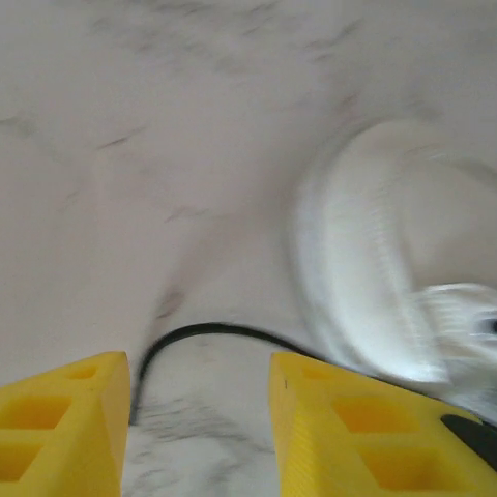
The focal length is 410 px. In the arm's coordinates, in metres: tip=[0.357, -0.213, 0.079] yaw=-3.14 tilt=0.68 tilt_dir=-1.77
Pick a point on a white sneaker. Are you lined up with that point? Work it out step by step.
White sneaker: pixel (409, 230)
Where the gripper would land if it went straight down: (172, 345)
Gap right in the image ≈ 0.073 m
Gap up in the image ≈ 0.040 m
Image right, in the arm's axes = (cos(yaw), sin(yaw)) = (cos(-3.14), sin(-3.14)) = (-1.000, -0.002)
Image up, in the arm's axes = (-sin(yaw), cos(yaw)) = (0.002, -1.000)
Move = gap right × image right + gap up × image up = 0.073 × (-1.000, -0.002) + 0.040 × (0.002, -1.000) = (-0.073, -0.040) m
Goal = tip + move = (0.357, -0.213) + (-0.073, -0.040) = (0.284, -0.253) m
Length of the move = √((-0.073)² + (-0.040)²) = 0.083 m
Lined up (within 0.02 m)? 0.083 ≥ 0.02, so no
